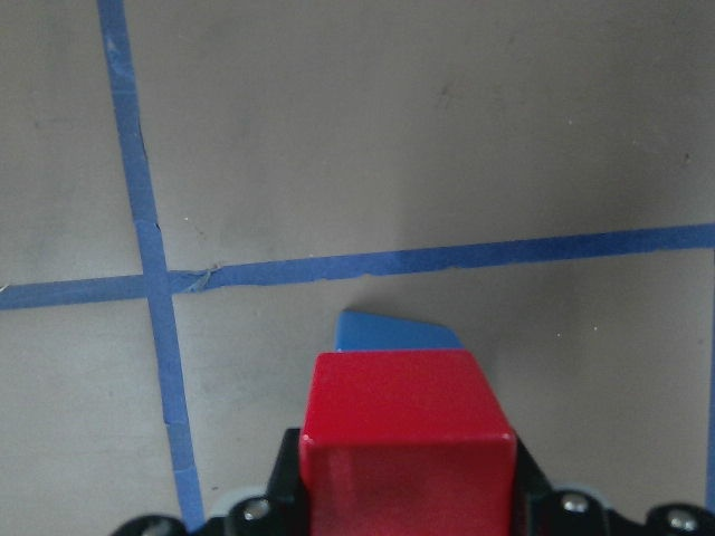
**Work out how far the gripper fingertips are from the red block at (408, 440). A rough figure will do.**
Approx. 4 cm.

